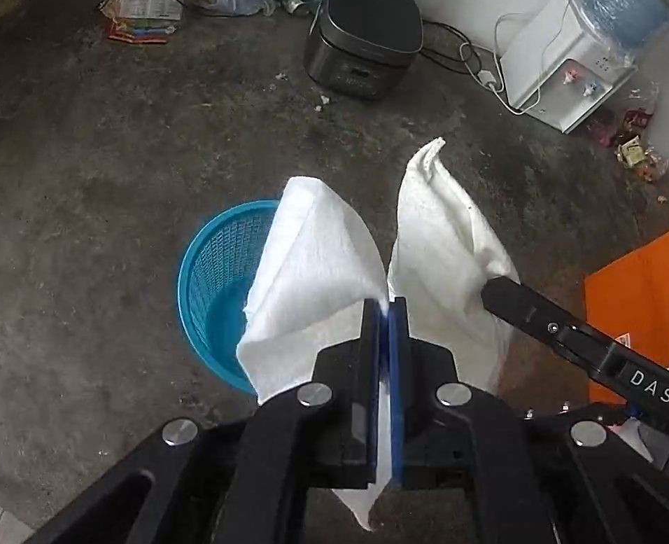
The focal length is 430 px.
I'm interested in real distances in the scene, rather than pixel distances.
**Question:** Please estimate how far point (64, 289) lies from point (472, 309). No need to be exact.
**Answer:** approx. 67 cm

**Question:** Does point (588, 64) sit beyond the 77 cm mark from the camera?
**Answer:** yes

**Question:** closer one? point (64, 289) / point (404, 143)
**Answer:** point (64, 289)

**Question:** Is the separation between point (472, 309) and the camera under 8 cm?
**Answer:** no

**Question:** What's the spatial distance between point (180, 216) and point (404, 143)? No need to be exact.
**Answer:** approx. 54 cm

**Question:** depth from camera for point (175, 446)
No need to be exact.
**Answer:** approx. 7 cm

